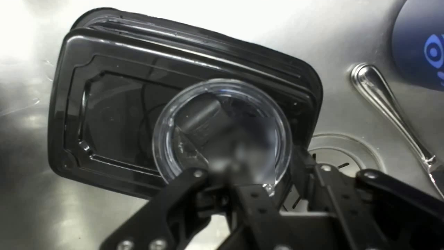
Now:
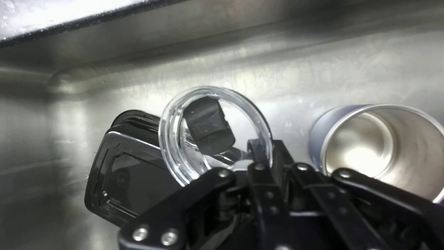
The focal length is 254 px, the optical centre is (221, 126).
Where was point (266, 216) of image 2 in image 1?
on the gripper
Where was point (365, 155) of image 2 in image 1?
out of view
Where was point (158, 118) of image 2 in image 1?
[151, 18]
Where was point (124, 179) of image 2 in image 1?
[114, 117]
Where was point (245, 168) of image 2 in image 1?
moved
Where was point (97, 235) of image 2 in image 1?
[75, 207]
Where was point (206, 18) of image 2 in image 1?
out of view
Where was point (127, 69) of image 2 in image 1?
out of view
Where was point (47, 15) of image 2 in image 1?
out of view
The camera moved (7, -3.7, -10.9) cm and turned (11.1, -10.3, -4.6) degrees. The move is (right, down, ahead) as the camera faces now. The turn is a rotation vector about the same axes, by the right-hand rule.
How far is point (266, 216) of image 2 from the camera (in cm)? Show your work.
Match in image 1: it moves with the camera, so can't triangulate
Depth by eye ≈ 8.5 cm
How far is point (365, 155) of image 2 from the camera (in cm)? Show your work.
Match in image 1: out of view, so can't triangulate
Depth by eye ≈ 27.3 cm
